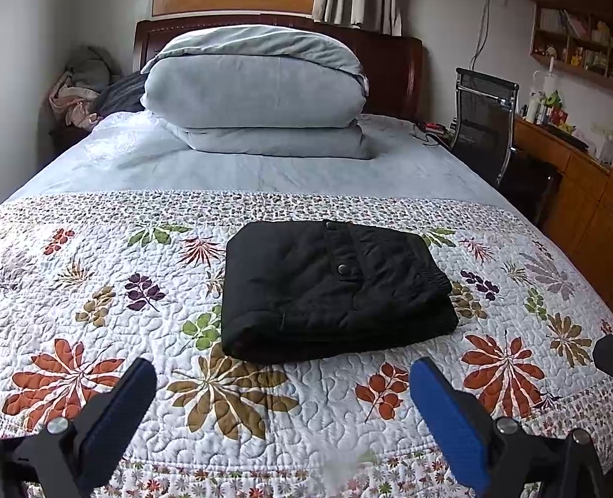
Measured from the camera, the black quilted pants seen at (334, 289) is 409 mm away.
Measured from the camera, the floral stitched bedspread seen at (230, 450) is 271 mm away.
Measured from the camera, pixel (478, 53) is 1957 mm away.
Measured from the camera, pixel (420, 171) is 1102 mm away.
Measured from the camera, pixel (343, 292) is 409 mm away.
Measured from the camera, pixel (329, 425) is 313 mm away.
